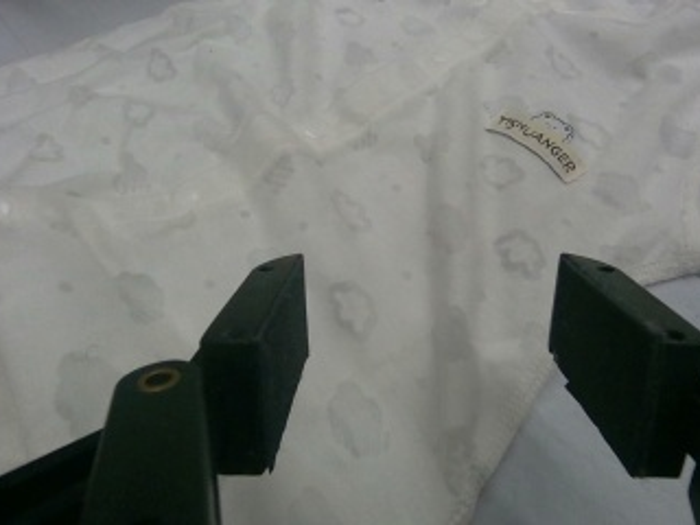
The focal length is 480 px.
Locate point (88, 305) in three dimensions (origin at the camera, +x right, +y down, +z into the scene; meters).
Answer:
(-0.070, 0.012, 0.134)

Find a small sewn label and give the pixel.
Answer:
(541, 141)

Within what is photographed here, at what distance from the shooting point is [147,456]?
54mm

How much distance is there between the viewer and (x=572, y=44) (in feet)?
0.656

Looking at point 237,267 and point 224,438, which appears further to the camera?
point 237,267

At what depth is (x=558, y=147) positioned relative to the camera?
6.82 inches

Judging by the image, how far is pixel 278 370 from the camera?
79 mm

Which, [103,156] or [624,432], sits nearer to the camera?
[624,432]

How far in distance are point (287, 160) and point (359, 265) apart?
52 mm

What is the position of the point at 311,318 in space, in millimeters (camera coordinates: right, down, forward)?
(-12, 17, 150)

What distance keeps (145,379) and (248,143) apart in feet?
0.442

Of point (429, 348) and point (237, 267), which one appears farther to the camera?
point (237, 267)

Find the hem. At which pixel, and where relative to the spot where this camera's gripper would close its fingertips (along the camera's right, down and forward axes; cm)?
[506, 434], offset (2.4, 4.0, 1.3)

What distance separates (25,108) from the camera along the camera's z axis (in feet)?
0.726

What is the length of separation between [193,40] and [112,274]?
0.456 ft

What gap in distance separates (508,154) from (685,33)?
101 millimetres

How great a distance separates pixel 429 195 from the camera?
17.0 cm

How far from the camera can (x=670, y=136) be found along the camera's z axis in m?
0.170

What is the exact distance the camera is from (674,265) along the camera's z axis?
0.143m
